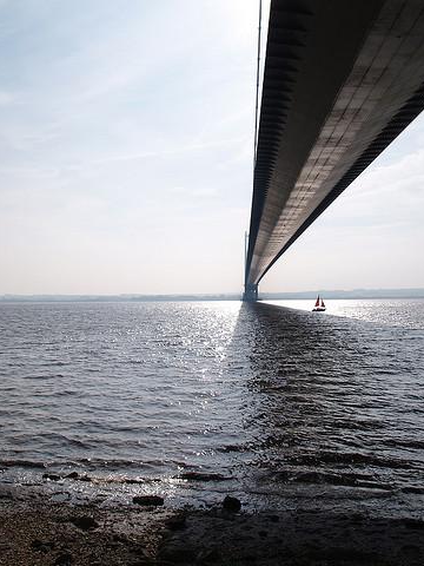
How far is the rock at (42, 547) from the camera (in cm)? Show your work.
Opposite edges: (30, 544), (55, 547)
Real span ~ 31.9 cm
Span in pixels = sqrt((55 - 30)**2 + (547 - 544)**2) = 25 px
Focal length ~ 450 px
Distance = focal length * real span / span in pixels = 450 * 31.9 / 25 = 574.2 cm
